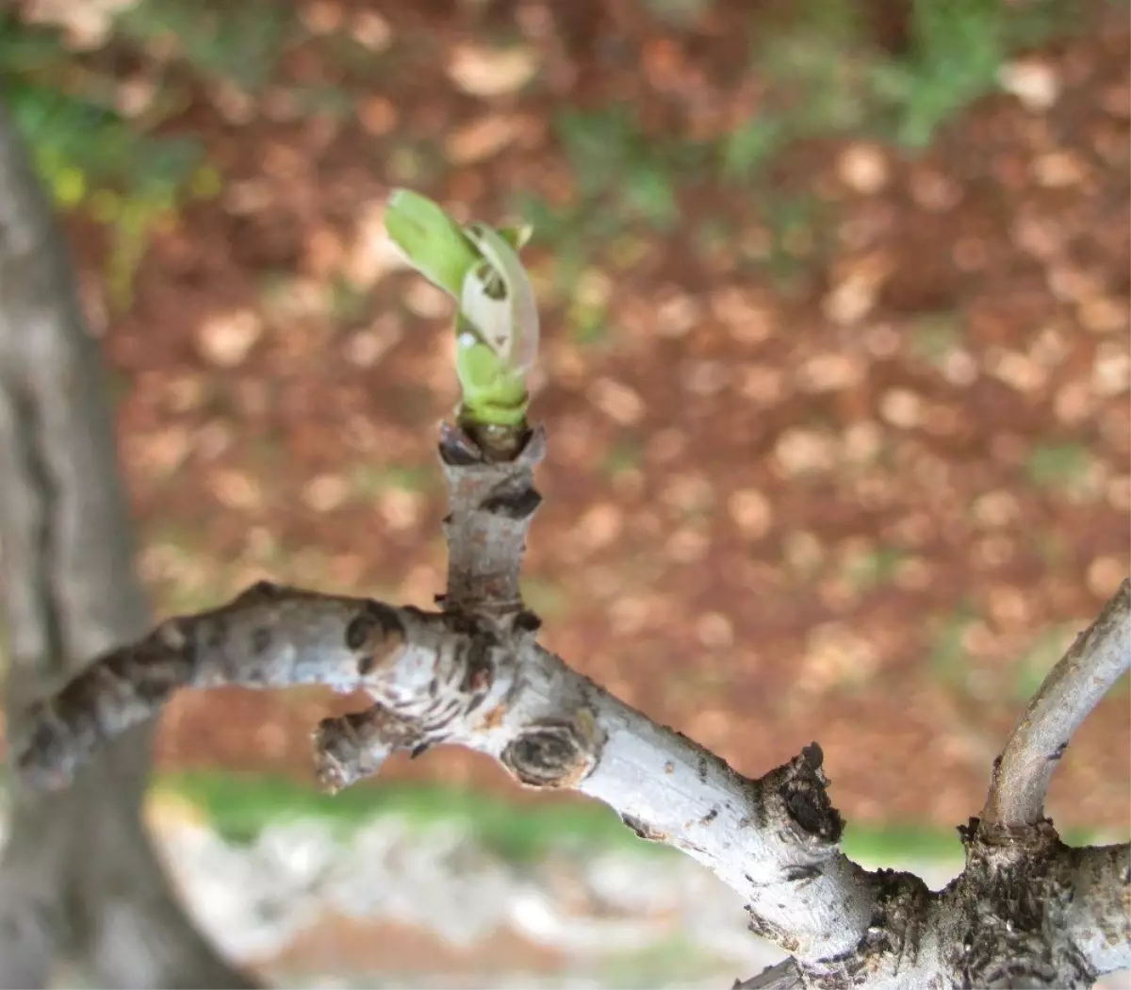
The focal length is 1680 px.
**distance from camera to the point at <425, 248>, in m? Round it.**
Approx. 0.23 m

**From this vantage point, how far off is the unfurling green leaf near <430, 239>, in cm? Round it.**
Approx. 23 cm

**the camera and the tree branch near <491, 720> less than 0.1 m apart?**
Nope

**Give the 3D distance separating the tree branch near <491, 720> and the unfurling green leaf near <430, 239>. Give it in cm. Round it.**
Approx. 7 cm

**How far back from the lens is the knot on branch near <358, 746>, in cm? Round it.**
Approx. 23 cm

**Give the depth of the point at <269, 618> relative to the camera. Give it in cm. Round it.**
Approx. 20 cm

